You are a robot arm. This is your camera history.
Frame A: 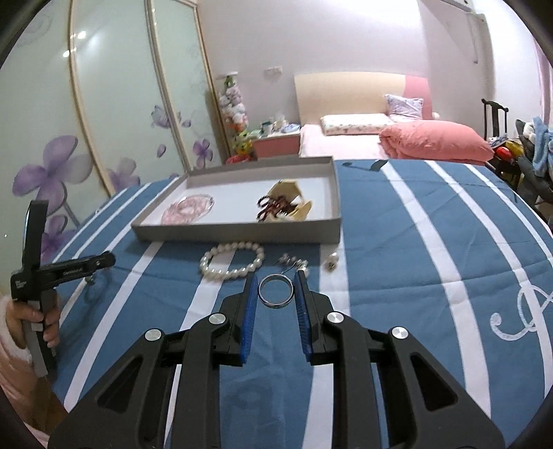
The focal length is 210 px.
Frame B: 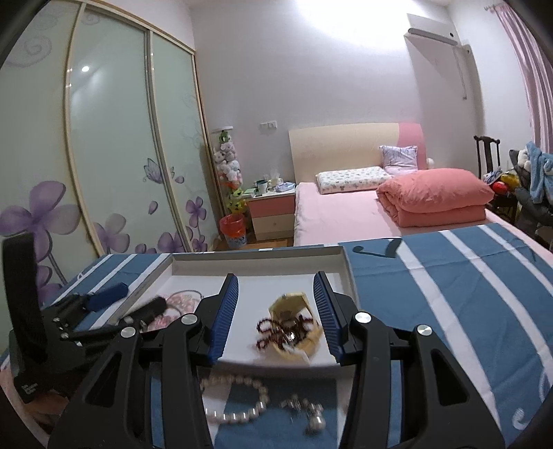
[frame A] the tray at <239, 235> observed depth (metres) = 0.26
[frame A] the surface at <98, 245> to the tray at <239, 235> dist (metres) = 0.35
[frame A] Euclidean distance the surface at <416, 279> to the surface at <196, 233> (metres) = 0.27
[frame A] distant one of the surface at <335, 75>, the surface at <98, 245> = surface at <335, 75>
